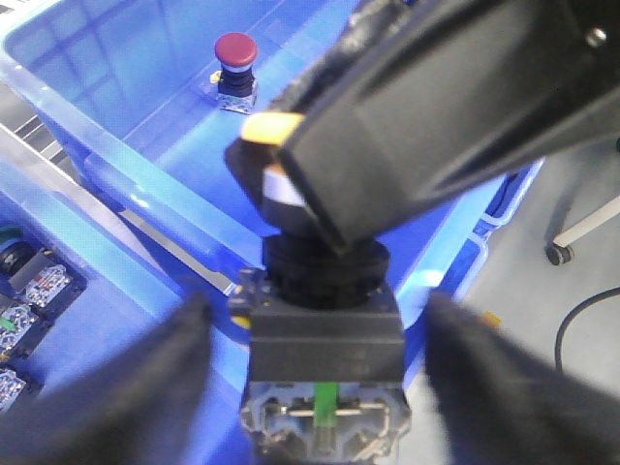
- Checking: how far is the red button near (x=235, y=47) from my camera right now?
[A] 0.205m
[B] 0.099m
[C] 0.425m
- C
- will need to grip the red button near (x=235, y=47), how wide is it
[A] 0.018m
[B] 0.037m
- B
